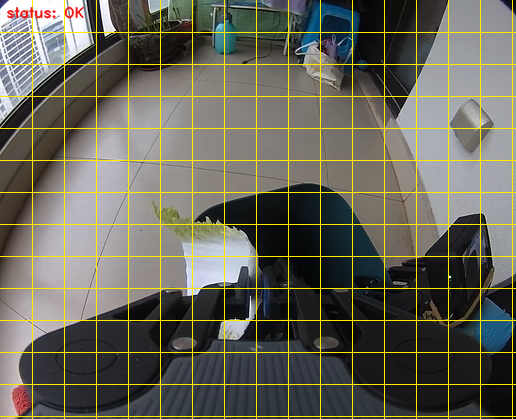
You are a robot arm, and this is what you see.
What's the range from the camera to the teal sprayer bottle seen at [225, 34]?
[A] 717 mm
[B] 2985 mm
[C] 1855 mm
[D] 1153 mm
D
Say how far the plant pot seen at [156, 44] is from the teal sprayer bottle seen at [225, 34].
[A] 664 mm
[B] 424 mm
B
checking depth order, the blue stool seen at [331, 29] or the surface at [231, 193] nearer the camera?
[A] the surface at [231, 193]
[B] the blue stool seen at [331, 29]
A
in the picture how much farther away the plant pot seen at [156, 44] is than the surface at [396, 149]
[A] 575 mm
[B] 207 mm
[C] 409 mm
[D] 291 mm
B
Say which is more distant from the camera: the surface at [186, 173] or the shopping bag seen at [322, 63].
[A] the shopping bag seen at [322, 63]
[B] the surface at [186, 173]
A
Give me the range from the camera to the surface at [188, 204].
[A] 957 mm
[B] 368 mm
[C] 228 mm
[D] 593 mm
D
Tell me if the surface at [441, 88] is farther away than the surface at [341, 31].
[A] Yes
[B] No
B
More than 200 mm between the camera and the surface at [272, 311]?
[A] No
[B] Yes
A
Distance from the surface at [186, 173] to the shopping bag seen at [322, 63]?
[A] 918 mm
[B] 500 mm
A
